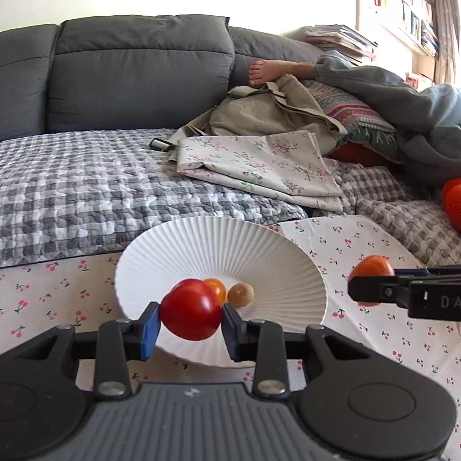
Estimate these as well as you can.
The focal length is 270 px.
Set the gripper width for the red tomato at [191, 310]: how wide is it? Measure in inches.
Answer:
1.3 inches
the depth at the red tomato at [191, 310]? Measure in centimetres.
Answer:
13.9 centimetres
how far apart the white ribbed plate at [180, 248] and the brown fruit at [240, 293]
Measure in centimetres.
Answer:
9.5 centimetres
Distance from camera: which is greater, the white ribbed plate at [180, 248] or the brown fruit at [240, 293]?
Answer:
The white ribbed plate
